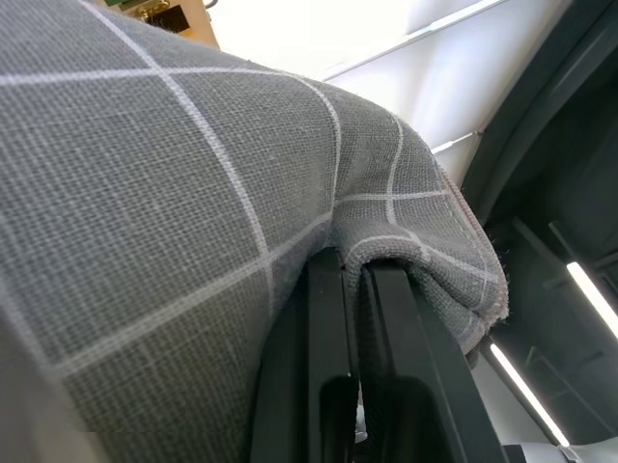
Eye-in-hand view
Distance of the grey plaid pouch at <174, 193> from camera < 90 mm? Yes.
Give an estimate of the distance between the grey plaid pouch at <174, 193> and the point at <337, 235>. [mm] 49
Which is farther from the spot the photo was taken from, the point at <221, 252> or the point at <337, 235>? point at <337, 235>
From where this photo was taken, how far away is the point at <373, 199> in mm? 108
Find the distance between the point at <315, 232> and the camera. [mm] 85
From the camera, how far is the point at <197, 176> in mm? 62
